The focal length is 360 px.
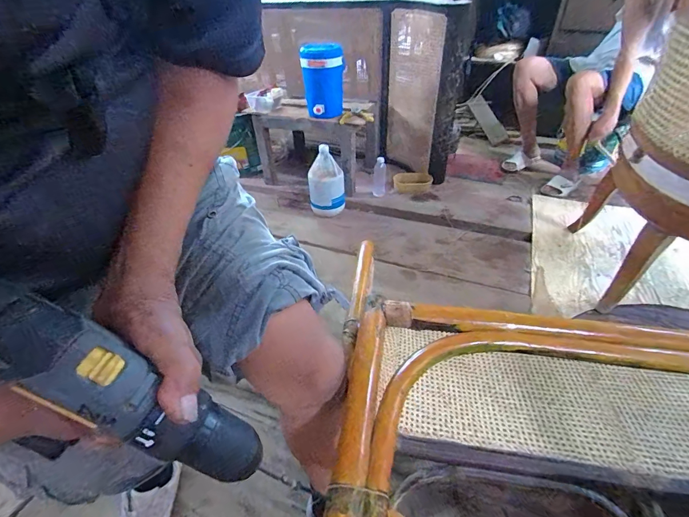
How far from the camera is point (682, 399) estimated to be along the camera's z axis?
887 millimetres

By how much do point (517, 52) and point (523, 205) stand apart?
42.99 inches

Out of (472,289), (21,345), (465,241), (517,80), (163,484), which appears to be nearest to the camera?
(21,345)

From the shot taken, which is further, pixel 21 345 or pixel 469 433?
pixel 469 433

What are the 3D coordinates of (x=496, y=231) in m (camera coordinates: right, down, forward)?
(0.647, -0.116, 1.531)

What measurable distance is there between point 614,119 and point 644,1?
1.482 feet

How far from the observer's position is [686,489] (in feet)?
2.248

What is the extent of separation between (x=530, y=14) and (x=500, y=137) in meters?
0.695

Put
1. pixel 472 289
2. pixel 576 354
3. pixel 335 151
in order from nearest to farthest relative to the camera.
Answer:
pixel 576 354 → pixel 472 289 → pixel 335 151

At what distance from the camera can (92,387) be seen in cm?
21.0

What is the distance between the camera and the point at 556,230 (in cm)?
150.2

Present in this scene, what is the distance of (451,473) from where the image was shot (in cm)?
73.3

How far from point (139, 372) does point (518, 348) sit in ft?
1.281

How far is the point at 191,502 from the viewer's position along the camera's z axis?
2.567ft

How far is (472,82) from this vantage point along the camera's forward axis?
234.6 cm

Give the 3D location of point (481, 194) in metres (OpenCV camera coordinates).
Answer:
(0.701, -0.330, 1.833)

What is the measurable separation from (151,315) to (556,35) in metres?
2.438

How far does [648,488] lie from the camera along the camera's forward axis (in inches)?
27.22

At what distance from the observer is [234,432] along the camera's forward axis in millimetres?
267

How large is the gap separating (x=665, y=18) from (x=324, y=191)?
4.835 feet

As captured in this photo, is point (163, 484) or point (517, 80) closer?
point (163, 484)

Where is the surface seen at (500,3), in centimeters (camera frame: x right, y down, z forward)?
(96.0, -156.9, 220.6)

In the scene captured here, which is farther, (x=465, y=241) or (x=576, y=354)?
(x=465, y=241)
